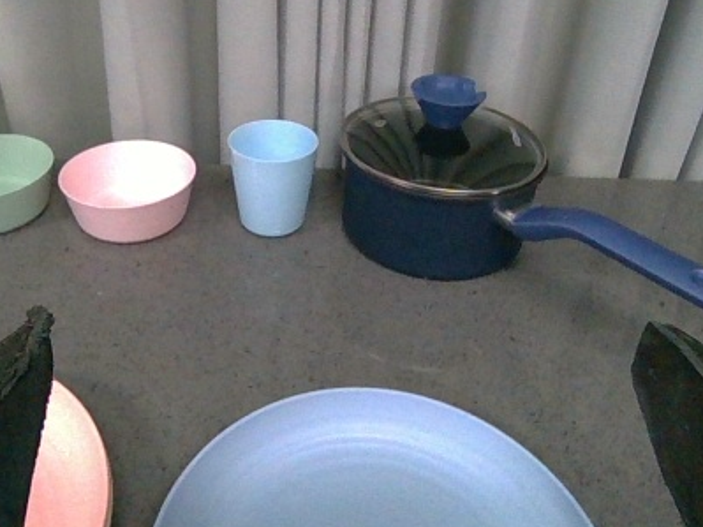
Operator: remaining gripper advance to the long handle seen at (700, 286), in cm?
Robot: Approximately 25.1 centimetres.
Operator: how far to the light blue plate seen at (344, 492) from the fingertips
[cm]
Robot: It measures 32.4 centimetres.
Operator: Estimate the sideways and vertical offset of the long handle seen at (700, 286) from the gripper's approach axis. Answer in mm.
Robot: Go 239 millimetres right and 188 millimetres down.
